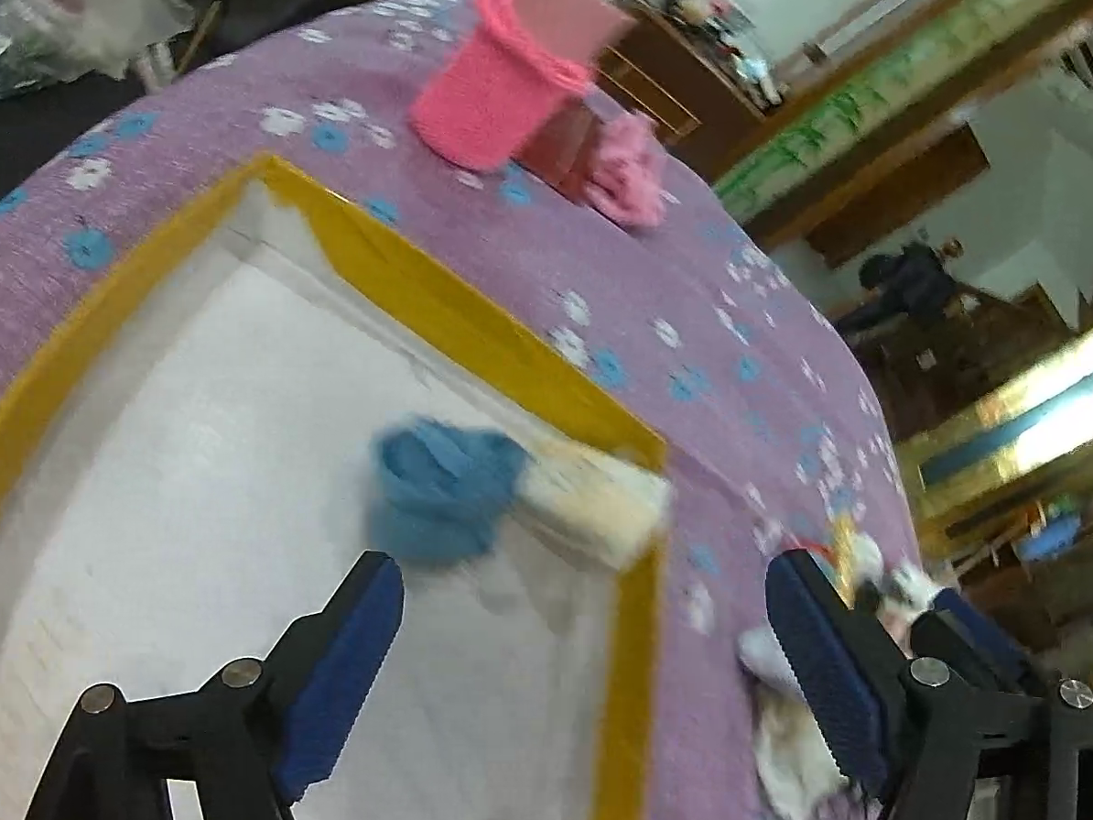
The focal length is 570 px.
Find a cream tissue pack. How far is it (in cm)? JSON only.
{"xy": [595, 509], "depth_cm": 22.7}
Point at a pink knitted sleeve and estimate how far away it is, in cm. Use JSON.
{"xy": [508, 92], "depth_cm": 30.3}
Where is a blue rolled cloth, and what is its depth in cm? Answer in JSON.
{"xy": [439, 505], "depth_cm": 18.3}
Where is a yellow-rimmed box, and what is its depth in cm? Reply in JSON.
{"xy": [430, 280], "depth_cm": 22.6}
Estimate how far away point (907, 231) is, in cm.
421.2
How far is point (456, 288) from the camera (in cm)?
22.9
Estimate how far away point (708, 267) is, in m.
0.544
